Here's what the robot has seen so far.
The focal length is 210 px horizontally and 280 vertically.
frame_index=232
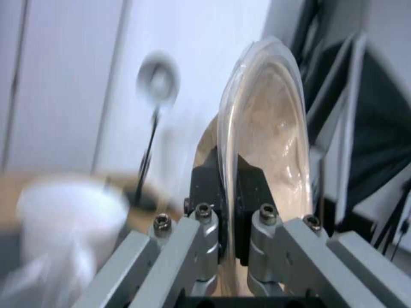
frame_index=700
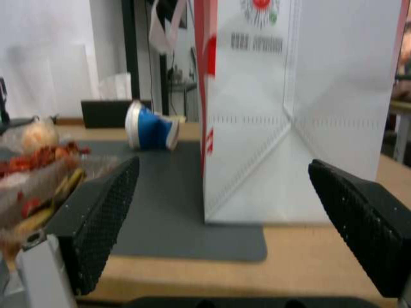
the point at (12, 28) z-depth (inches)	32.9
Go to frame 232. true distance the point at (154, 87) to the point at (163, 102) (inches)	1.6
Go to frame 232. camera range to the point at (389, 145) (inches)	38.2
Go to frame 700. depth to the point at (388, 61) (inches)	7.7
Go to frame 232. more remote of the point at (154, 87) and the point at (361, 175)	point at (361, 175)
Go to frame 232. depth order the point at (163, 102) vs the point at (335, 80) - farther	point at (335, 80)
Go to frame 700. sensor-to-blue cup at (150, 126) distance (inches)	19.2
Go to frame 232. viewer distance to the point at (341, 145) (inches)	38.3
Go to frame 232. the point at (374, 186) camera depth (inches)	38.5
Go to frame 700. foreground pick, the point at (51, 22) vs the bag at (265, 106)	bag at (265, 106)
